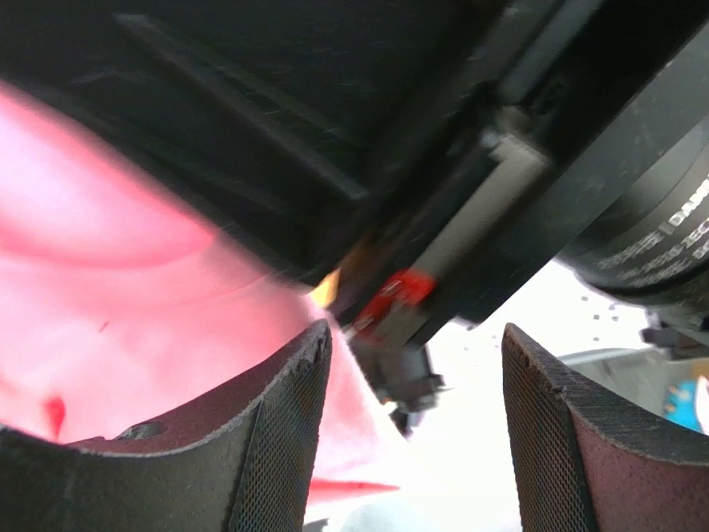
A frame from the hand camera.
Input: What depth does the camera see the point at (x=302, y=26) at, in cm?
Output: around 8.4 centimeters
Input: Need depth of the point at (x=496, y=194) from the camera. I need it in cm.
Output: around 7.6 centimeters
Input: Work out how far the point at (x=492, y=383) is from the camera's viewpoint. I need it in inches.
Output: around 19.4 inches
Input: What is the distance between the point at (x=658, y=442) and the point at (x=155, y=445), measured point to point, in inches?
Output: around 2.5 inches
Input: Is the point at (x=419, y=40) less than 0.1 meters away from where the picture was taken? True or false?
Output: true
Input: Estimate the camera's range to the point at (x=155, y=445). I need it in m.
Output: around 0.066 meters
